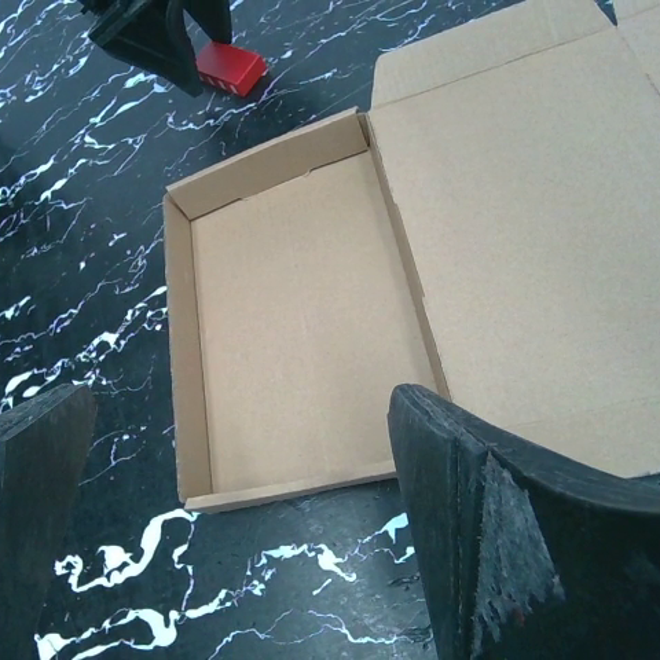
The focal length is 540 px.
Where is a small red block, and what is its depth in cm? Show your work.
Pixel: (233, 69)
Endpoints: (222, 88), (238, 48)
Span in pixels = sqrt((238 - 222)**2 + (88 - 48)**2) = 43 px
True span ~ 3.3 cm
Depth = focal length * true span / span in pixels = 540 * 3.3 / 43 = 41.4 cm
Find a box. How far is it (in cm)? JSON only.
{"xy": [487, 239], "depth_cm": 25.5}
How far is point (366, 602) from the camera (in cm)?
24.6
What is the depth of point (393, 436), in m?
0.140
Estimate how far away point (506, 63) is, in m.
0.290
